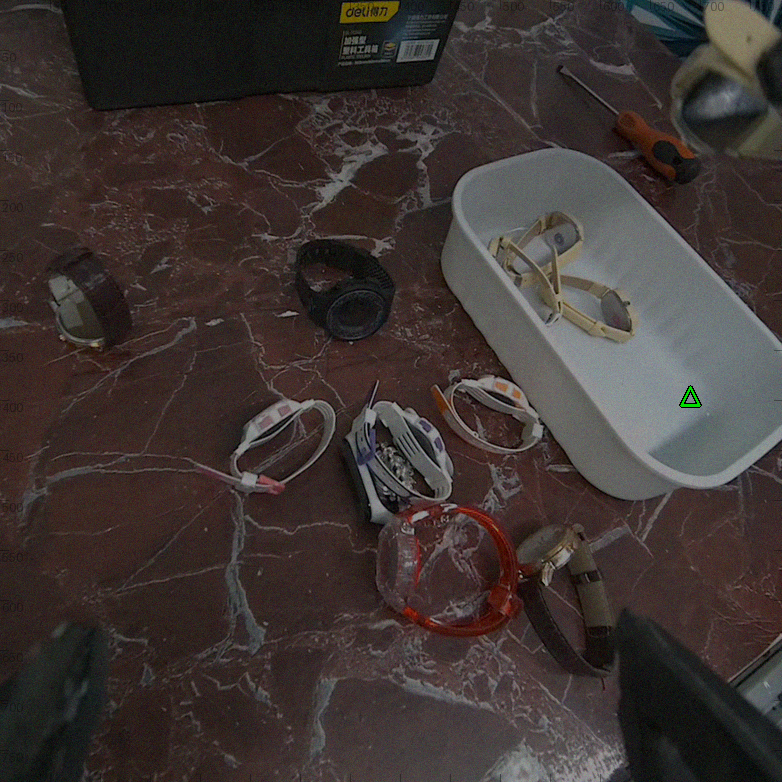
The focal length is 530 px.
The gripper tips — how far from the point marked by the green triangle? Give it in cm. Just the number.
39.6
